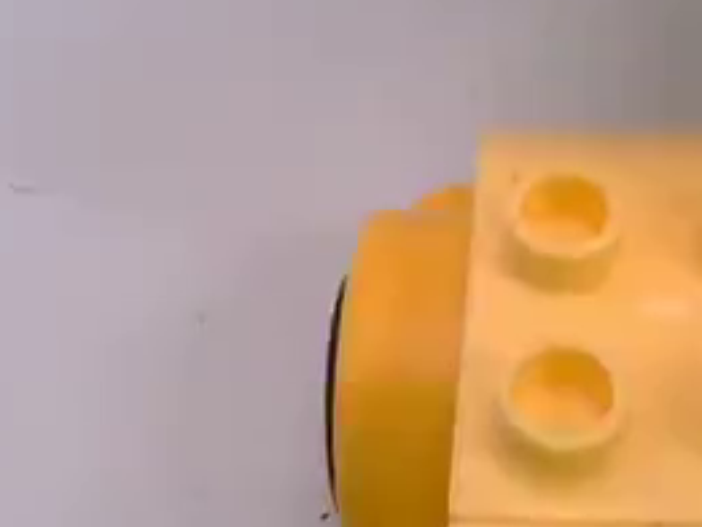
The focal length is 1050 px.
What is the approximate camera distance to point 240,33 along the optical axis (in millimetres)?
168

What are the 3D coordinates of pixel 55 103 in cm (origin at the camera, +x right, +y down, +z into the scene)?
(-4.3, -2.3, 16.4)

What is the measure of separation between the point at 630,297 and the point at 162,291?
0.074m

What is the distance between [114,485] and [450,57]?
7.8 centimetres

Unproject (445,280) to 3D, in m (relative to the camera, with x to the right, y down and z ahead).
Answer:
(0.008, 0.002, 0.090)

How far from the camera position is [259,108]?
157mm

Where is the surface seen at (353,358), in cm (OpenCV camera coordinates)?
(0.0, 0.8, 8.9)

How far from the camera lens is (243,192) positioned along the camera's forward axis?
0.148 m

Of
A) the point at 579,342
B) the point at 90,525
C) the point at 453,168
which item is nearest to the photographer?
the point at 579,342

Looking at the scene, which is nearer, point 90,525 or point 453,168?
point 90,525

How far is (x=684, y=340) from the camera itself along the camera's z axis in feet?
0.254

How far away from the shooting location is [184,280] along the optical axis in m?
0.140

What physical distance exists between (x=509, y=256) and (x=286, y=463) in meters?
0.048

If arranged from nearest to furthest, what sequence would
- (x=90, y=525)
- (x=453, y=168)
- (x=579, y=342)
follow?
(x=579, y=342), (x=90, y=525), (x=453, y=168)

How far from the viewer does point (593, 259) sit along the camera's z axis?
0.081 metres

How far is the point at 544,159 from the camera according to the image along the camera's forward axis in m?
0.090

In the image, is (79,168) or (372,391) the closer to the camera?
(372,391)

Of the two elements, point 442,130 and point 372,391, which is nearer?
point 372,391

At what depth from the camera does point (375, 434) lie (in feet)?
0.286

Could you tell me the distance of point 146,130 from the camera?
0.158 meters

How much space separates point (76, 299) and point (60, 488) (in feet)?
0.088

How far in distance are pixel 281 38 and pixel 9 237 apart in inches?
1.96

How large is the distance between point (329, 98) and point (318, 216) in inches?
0.88
